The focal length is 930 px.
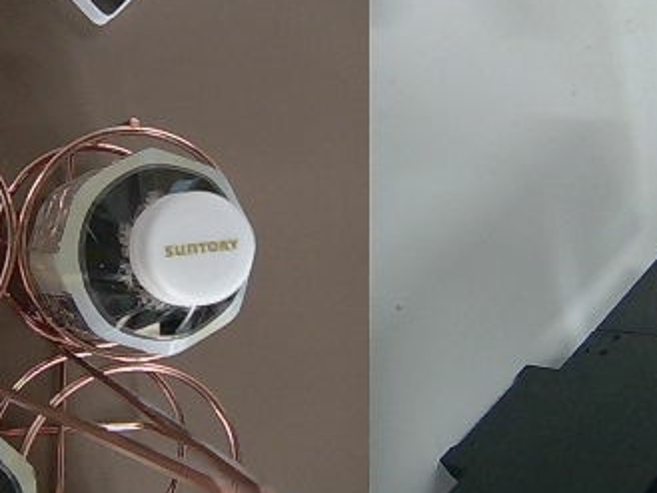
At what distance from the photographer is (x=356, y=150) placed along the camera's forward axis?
510 millimetres

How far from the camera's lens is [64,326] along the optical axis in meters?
0.31

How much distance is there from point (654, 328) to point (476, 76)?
0.682 ft

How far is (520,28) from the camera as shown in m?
0.70

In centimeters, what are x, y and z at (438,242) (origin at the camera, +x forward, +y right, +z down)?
(66.0, 7.5, -0.3)

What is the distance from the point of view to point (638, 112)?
0.75 metres

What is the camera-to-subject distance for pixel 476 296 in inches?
26.56

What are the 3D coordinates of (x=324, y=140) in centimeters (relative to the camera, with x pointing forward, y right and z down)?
(50.0, -0.2, -5.7)

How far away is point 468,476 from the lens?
621 mm

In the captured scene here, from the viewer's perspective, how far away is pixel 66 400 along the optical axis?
430 mm

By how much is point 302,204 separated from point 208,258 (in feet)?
0.85

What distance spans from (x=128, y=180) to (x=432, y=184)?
0.41 m

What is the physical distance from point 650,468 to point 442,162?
0.24 m

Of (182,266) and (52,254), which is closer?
(182,266)

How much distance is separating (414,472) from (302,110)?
0.28m

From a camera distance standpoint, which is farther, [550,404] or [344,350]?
[550,404]

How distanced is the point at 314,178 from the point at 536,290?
10.47 inches

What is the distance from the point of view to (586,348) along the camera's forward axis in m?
0.67

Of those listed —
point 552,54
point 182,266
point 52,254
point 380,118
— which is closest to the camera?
point 182,266

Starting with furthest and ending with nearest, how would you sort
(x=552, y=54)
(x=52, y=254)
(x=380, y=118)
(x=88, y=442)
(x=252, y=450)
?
(x=552, y=54)
(x=380, y=118)
(x=252, y=450)
(x=88, y=442)
(x=52, y=254)

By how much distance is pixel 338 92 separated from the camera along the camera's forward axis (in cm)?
50.5

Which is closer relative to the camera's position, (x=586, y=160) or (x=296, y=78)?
(x=296, y=78)

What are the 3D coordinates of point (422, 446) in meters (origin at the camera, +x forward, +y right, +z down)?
(0.649, 0.063, 0.136)
